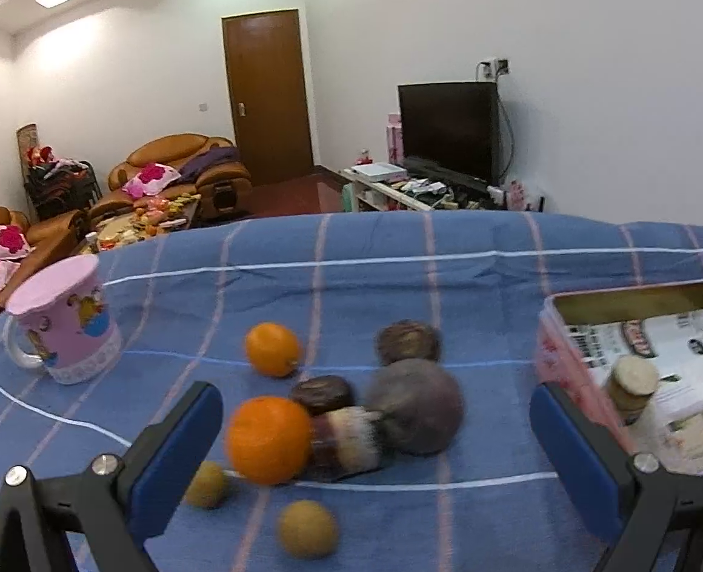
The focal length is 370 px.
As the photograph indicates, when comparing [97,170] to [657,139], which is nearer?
[657,139]

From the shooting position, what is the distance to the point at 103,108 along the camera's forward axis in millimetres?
3070

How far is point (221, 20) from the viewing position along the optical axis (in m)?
3.186

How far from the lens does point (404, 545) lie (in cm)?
13.5

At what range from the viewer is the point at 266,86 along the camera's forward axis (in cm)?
371.0

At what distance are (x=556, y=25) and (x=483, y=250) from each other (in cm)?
132.2

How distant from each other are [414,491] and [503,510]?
45 mm

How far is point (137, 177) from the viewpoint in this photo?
9.547 ft

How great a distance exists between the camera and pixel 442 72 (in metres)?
1.722

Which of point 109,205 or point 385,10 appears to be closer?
point 385,10

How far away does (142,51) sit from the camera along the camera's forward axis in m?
2.997

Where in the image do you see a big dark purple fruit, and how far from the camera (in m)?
(416, 404), 0.162 m

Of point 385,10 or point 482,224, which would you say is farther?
point 385,10

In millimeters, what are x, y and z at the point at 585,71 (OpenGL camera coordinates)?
(801, 747, -943)

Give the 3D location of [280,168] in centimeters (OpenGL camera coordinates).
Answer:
(-84.6, 137.4, -419.4)

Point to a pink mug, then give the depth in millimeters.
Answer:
(65, 329), 232 millimeters

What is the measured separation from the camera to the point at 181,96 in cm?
339.6

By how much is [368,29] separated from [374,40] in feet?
0.451

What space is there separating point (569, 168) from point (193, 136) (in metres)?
3.496
